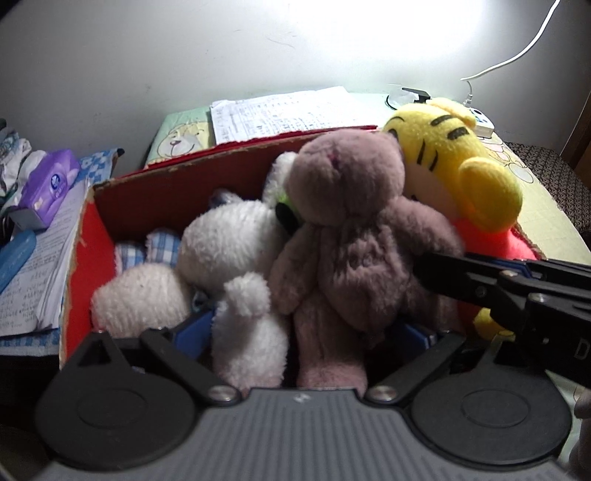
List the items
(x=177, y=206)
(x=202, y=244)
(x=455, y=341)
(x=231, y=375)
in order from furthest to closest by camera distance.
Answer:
(x=177, y=206), (x=202, y=244), (x=231, y=375), (x=455, y=341)

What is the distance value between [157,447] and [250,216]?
126 millimetres

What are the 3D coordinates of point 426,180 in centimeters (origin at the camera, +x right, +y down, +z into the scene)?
(6.9, -3.7, 14.1)

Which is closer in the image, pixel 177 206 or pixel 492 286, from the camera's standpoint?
pixel 492 286

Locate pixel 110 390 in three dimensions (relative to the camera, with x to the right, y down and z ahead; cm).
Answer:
(-5.0, 3.7, 5.0)

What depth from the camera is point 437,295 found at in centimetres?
11.9

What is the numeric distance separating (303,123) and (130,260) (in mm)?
346

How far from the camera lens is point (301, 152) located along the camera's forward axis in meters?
0.133

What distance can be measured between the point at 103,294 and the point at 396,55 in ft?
2.275

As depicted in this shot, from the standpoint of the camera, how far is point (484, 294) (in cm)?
8.9

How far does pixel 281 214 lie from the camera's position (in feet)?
0.504

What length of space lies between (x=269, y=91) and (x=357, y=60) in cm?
21.1

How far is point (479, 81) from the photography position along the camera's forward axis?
1.905 ft

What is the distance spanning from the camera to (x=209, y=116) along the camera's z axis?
477 mm

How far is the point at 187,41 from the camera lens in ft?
1.279

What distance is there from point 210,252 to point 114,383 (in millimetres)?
90

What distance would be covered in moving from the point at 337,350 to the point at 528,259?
11.3cm

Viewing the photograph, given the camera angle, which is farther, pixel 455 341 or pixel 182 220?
pixel 182 220

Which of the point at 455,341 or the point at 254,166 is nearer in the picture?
the point at 455,341

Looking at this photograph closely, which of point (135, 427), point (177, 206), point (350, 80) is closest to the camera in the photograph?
point (135, 427)

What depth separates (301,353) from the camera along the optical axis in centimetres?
13.1

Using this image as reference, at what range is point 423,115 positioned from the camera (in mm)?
143

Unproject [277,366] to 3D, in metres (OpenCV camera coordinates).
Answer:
(-0.013, 0.057, 0.121)
